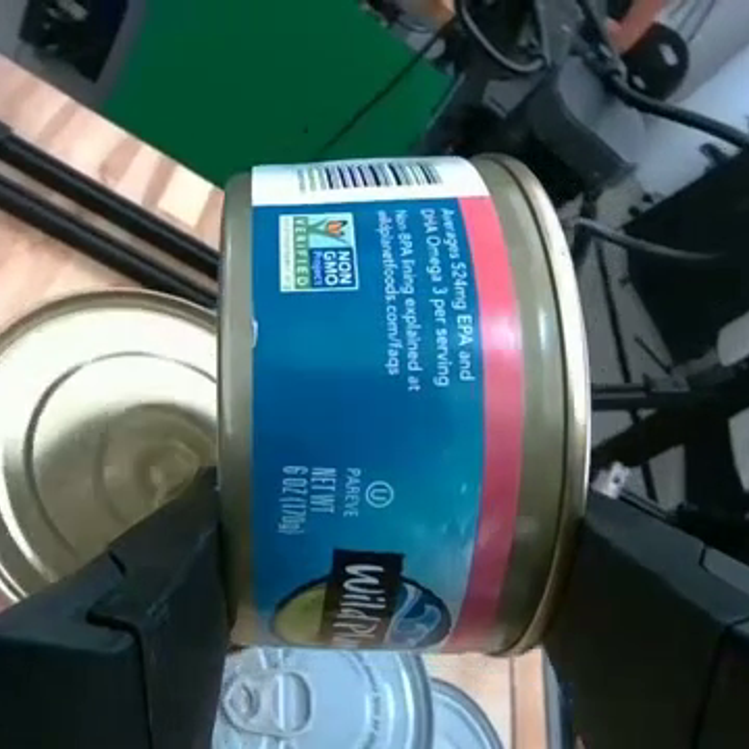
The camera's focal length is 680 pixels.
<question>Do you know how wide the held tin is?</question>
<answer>Measured across, the held tin comes to 4.6 centimeters.</answer>
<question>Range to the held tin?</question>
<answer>The scene depth at the held tin is 8.2 centimeters.</answer>
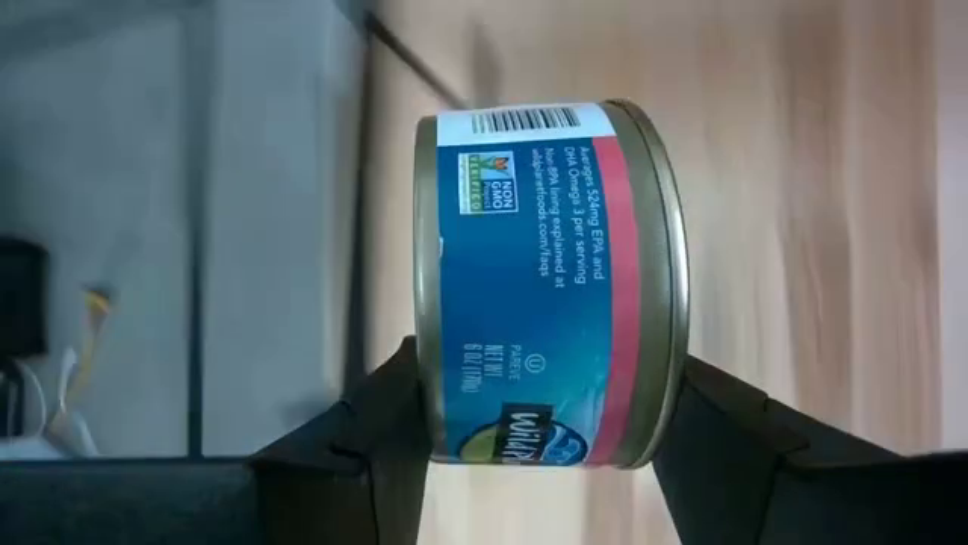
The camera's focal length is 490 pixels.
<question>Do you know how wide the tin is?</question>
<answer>Measured across, the tin comes to 4.4 centimeters.</answer>
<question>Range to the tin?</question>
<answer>The scene depth at the tin is 7.8 centimeters.</answer>
